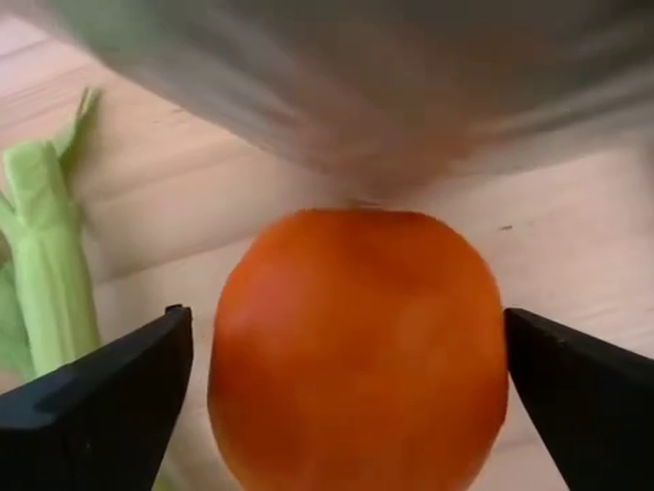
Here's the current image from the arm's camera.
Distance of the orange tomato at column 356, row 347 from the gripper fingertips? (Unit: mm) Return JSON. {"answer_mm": 26}
